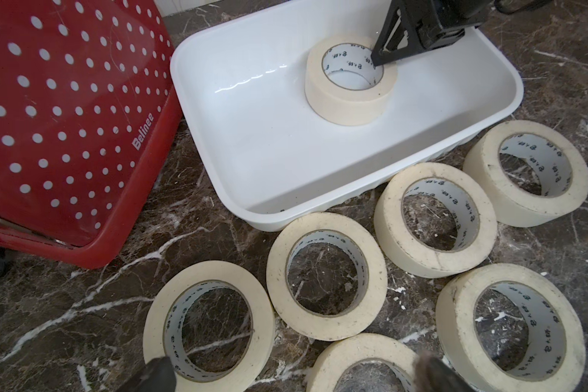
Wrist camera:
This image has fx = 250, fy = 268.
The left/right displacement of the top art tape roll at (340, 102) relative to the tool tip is 0.06 meters to the right.
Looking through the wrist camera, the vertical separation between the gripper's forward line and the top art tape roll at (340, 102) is 0.07 meters up.
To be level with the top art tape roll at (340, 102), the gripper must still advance 0.28 meters.
